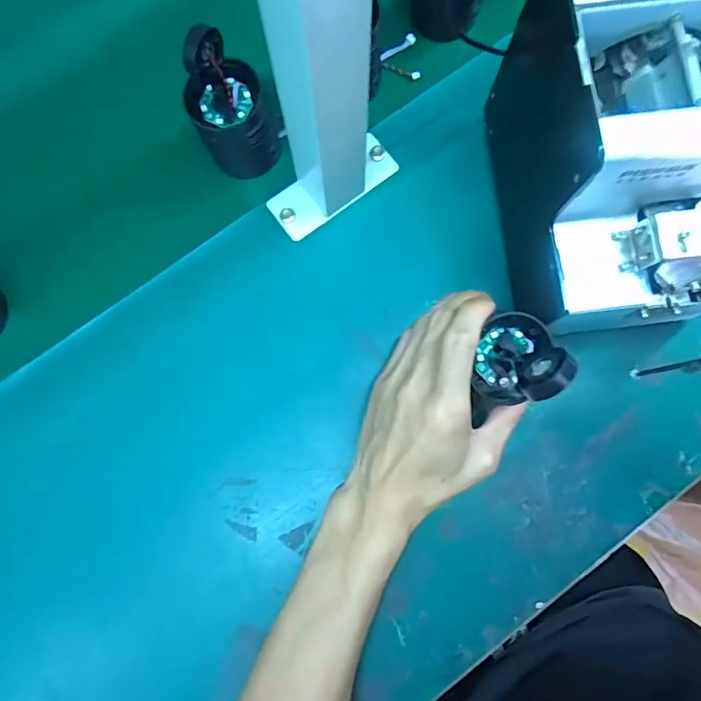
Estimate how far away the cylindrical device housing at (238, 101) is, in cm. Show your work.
Endpoints: (189, 28), (263, 175)
Physical size ≈ 10.9 cm
Size in pixels = √((263 − 189)² + (175 − 28)²) = 165 px
Focal length ≈ 500 px
Depth = focal length × physical size ÷ size in pixels = 500 × 10.9 ÷ 165 = 33.0 cm
